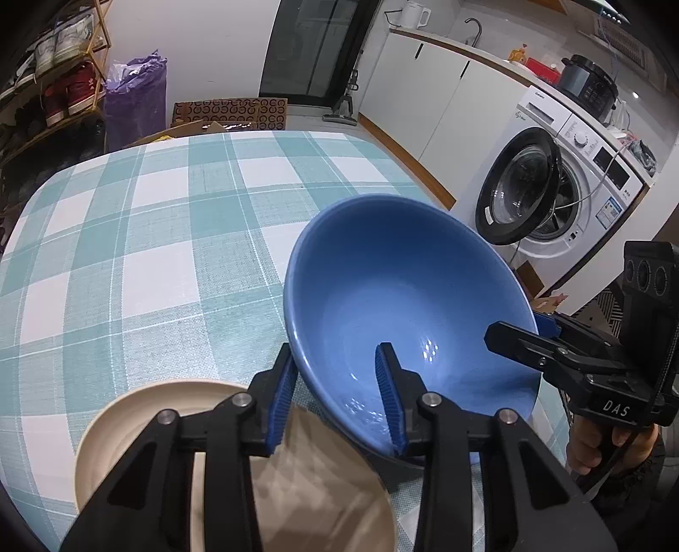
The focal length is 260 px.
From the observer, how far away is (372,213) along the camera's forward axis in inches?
6.75

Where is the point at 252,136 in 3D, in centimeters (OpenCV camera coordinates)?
(-14.7, -25.1, 38.1)

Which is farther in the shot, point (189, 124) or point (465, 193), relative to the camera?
point (465, 193)

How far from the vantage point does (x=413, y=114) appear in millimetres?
1312

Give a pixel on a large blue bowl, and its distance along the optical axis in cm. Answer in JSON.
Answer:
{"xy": [382, 289], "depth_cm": 19.7}

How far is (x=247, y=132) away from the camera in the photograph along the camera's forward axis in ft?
1.267

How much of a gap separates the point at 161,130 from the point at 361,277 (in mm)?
995

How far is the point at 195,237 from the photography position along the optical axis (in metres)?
0.232

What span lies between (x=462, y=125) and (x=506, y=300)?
4.308ft

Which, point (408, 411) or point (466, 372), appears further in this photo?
point (466, 372)

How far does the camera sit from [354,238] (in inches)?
6.70

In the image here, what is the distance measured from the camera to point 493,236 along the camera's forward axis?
0.760 metres

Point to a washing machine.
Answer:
(552, 204)

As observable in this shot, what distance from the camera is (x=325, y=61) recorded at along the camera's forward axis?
4.346 ft

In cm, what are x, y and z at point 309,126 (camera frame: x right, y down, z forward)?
(-19.2, -103.8, 151.5)

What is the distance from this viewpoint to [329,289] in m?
0.164

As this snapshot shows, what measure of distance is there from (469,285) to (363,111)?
2.009 meters

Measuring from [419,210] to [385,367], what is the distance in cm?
12.5

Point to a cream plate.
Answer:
(127, 425)

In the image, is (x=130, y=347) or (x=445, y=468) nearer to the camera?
(x=445, y=468)
